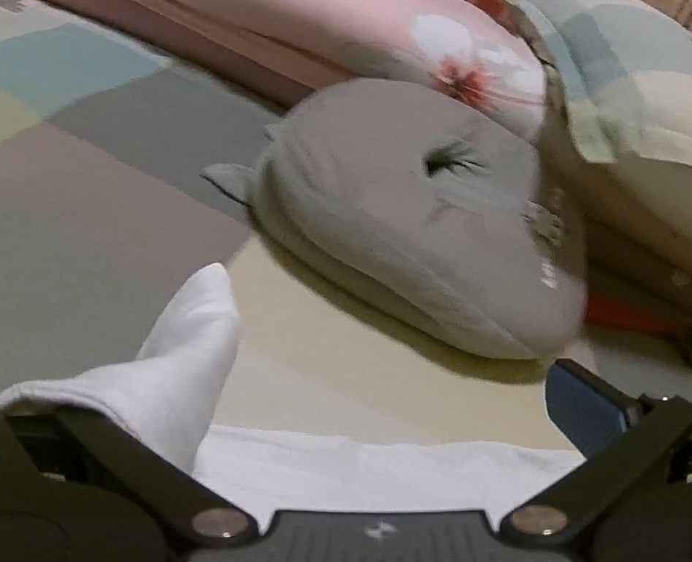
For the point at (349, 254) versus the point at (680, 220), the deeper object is the point at (680, 220).
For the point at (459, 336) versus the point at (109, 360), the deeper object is the point at (459, 336).
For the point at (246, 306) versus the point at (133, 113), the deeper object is the point at (133, 113).
